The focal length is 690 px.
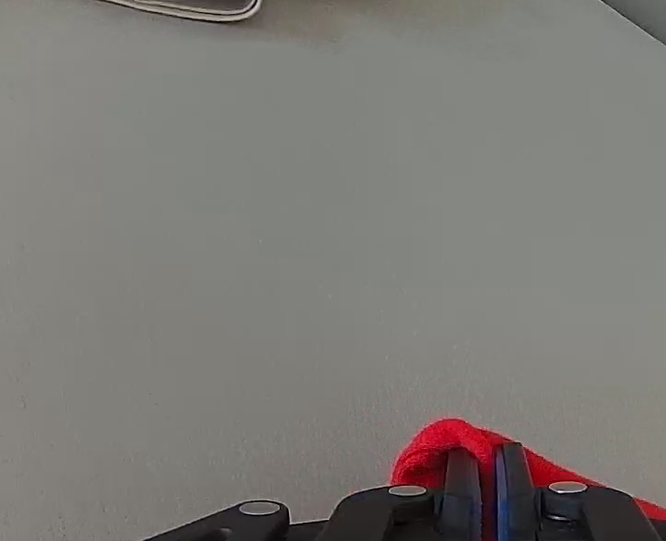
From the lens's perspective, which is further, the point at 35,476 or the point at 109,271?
the point at 109,271

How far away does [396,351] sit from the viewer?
21.2cm

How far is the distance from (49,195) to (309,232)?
0.282 ft

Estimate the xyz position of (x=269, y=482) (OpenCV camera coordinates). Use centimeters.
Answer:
(-1.9, 5.6, 17.9)

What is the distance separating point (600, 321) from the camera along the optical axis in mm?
245

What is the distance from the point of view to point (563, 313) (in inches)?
9.53

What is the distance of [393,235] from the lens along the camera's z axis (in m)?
0.23

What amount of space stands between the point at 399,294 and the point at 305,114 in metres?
0.08

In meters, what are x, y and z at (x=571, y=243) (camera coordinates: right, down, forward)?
(0.095, -0.011, 0.261)

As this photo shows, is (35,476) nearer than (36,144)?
Yes

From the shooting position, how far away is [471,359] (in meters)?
0.22

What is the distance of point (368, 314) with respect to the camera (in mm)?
215

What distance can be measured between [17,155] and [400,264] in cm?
13.3

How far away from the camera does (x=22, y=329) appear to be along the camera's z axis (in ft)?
0.58

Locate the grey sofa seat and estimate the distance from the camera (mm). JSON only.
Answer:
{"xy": [211, 246], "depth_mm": 210}

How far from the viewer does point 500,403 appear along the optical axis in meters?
0.21

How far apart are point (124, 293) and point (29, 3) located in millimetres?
129

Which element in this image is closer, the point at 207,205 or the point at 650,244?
the point at 207,205
